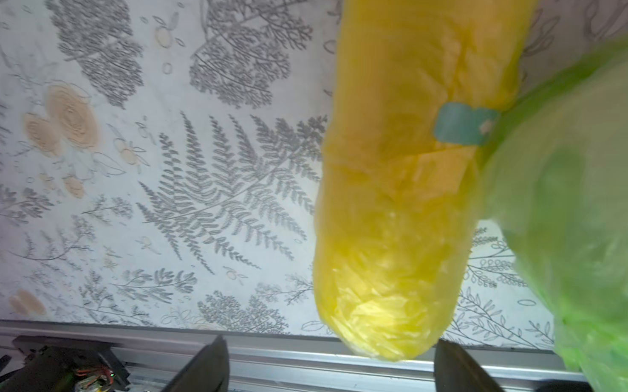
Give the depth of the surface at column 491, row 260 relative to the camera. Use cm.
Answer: Around 14.1 centimetres
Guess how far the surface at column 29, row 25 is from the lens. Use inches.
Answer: Around 6.8 inches
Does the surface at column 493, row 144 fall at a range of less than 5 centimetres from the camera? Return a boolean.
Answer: False
